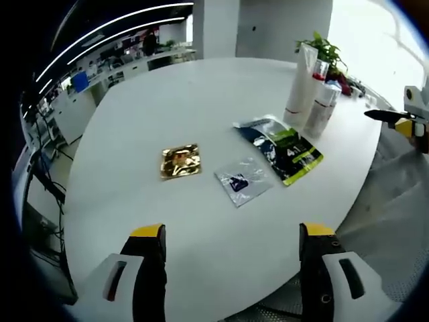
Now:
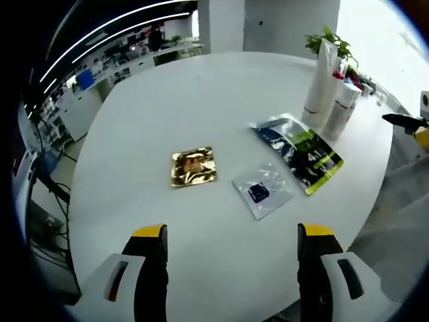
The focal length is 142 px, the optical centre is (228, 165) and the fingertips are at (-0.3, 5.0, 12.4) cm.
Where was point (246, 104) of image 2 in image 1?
[231, 107]
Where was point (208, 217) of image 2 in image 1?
[192, 204]
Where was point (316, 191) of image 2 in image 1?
[294, 182]
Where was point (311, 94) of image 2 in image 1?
[292, 95]
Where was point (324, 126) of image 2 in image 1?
[305, 124]
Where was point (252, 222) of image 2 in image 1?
[232, 209]
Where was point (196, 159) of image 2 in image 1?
[183, 155]
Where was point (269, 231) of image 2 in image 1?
[248, 217]
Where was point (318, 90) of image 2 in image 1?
[298, 91]
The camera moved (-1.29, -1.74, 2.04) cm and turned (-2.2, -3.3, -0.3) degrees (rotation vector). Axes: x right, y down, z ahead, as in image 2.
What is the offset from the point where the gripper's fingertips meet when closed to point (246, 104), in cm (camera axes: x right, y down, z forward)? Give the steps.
Same point in image 1: (231, 107)
Lens distortion: small
Without the rotation = (231, 107) rotated by (2.2, 3.3, 0.3) degrees = (240, 100)
Disparity in x = 240 - 246 = -6 px, too small to triangulate
Depth by eye ≈ 29.9 cm
Right of the camera ≈ 4.1 cm
Down from the camera ≈ -13.6 cm
From the fingertips = (right, down, depth) - fingertips = (4.1, -13.6, 29.9) - (-0.3, 5.0, 12.4) = (4.4, -18.6, 17.5) cm
Would the fingertips close on that exact spot? no
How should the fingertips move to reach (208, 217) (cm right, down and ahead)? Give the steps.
Same point in image 1: (192, 204)
Lens distortion: small
Without the rotation = (192, 204) rotated by (2.2, 3.3, 0.3) degrees = (201, 198)
Disparity in y = 198 - 217 = -19 px
Pixels from centre = 198 - 165 = 33 px
Depth = (focal length * move down - pixels from centre * move ahead) / disparity = (142 * (-1.74) - 33 * 2.04) / (-19) = (-247.08 - 67.32) / (-19) = -314.4 / (-19) = 16.5 cm
Right of the camera ≈ -2.4 cm
Down from the camera ≈ 6.4 cm
From the fingertips = (right, down, depth) - fingertips = (-2.4, 6.4, 16.5) - (-0.3, 5.0, 12.4) = (-2.1, 1.4, 4.1) cm
Would the fingertips close on that exact spot? no
